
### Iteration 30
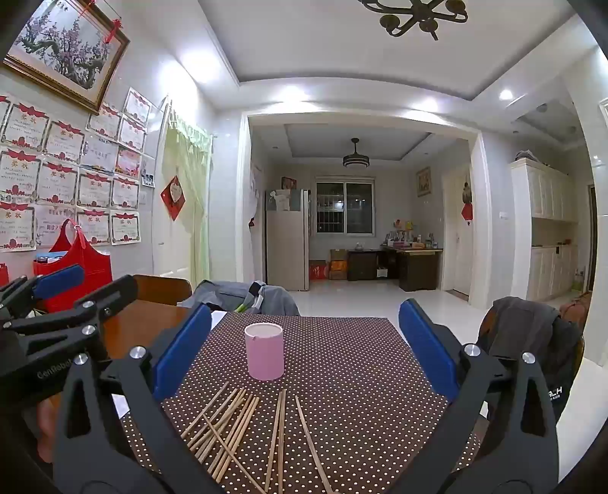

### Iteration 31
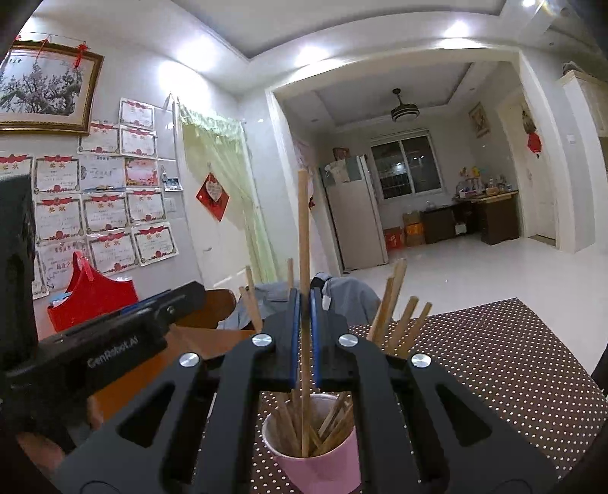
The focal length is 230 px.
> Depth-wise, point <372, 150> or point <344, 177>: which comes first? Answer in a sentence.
Depth-wise, of point <372, 150> and point <344, 177>, the nearer is point <344, 177>.
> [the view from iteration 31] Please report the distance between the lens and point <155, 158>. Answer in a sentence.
Point <155, 158> has a depth from the camera of 1.15 m.
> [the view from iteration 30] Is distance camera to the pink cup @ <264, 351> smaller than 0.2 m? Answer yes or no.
No
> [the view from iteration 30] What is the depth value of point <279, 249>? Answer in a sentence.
Looking through the camera, point <279, 249> is about 3.92 m away.
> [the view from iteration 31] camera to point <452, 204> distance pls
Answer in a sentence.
The depth of point <452, 204> is 3.83 m.
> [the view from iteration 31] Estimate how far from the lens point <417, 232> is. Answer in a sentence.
As far as I can tell, point <417, 232> is 4.13 m from the camera.
